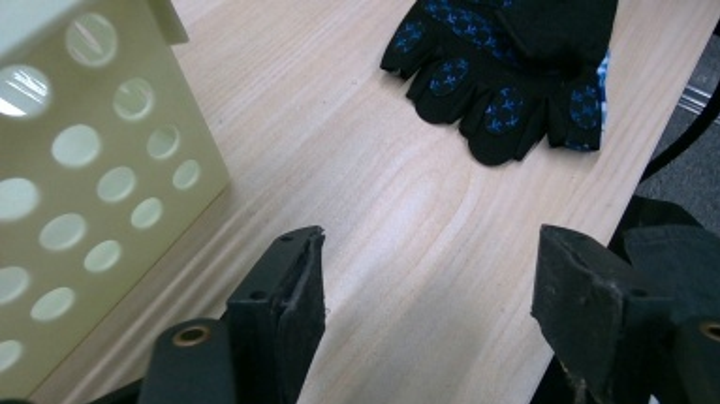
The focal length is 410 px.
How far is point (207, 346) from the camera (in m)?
0.062
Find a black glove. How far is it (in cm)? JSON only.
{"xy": [502, 72], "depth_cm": 15.9}
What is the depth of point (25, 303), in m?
0.091
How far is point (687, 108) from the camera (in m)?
1.086
